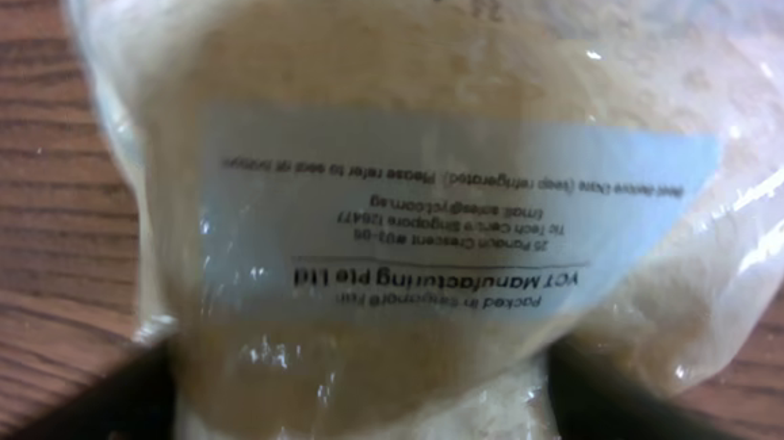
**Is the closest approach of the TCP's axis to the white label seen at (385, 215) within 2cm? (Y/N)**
N.

